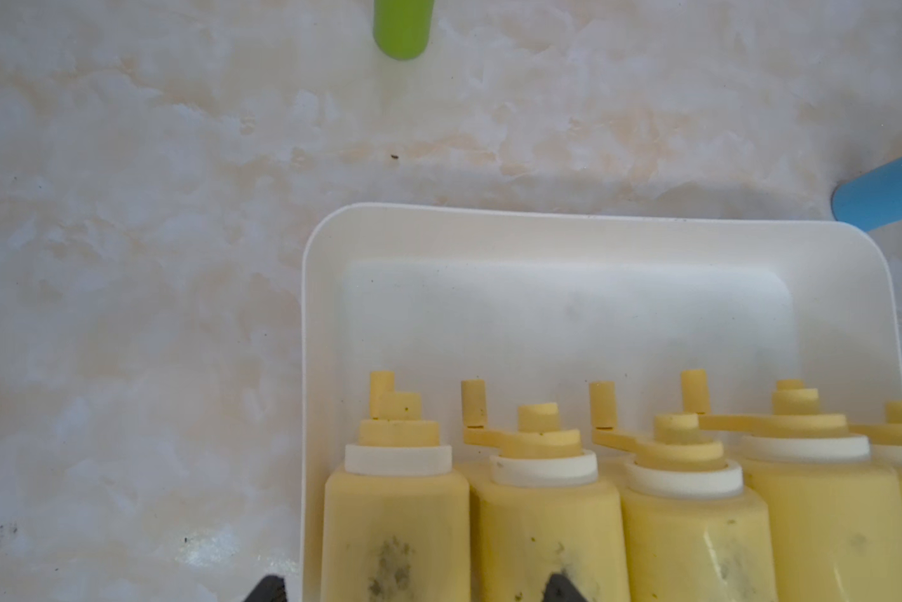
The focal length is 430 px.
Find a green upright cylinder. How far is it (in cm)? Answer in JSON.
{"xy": [403, 21], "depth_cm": 20.5}
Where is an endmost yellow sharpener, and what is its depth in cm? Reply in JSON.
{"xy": [394, 555], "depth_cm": 11.6}
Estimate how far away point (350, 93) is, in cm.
22.2
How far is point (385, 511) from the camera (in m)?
0.118
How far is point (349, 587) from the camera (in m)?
0.118
